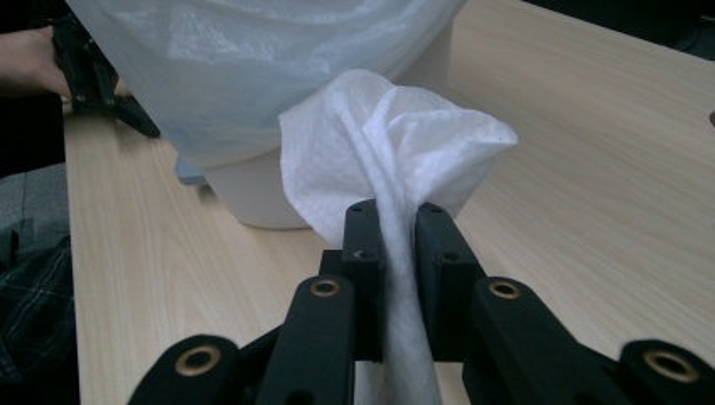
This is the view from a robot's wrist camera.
Q: distance camera point 179,70
Reply in plain English.
A: The camera is 149 millimetres from point 179,70.
Q: How far is point 179,70 from point 567,81? Reply in plain English.
A: 357 millimetres or so.
Q: Range to point 294,34? Reply in plain English.
A: It's roughly 156 millimetres from the lens.
